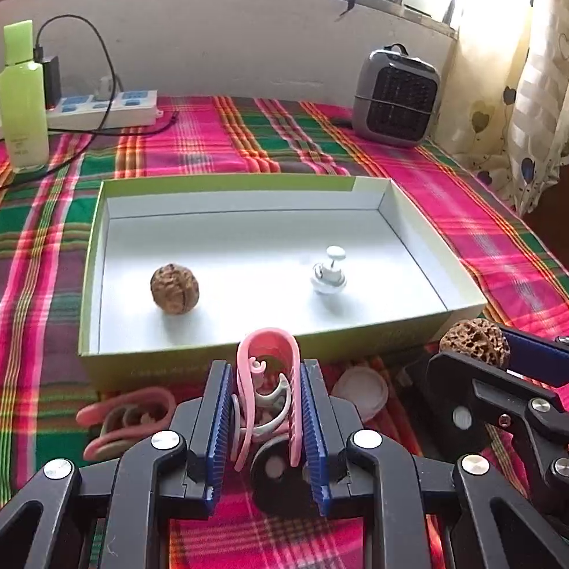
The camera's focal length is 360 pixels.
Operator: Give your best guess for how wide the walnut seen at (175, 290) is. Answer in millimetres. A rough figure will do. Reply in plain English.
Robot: Maybe 27 millimetres.
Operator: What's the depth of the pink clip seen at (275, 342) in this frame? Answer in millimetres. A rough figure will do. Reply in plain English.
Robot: Approximately 123 millimetres.
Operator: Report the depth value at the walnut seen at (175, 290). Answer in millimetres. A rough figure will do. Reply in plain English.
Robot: 189 millimetres.
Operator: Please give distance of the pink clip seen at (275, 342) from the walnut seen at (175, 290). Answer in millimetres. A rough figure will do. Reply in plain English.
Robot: About 86 millimetres, straight-line.
